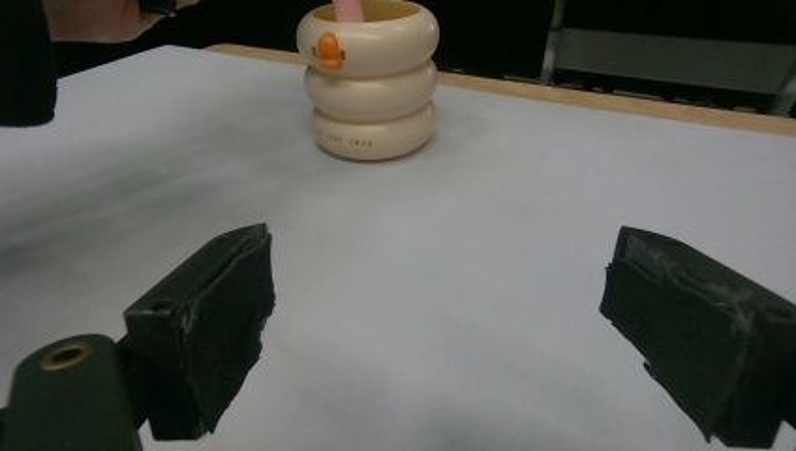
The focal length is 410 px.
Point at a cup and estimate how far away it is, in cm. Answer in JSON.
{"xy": [372, 70], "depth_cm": 27.0}
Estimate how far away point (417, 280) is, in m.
0.22
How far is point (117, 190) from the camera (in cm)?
29.8
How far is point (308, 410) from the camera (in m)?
0.16
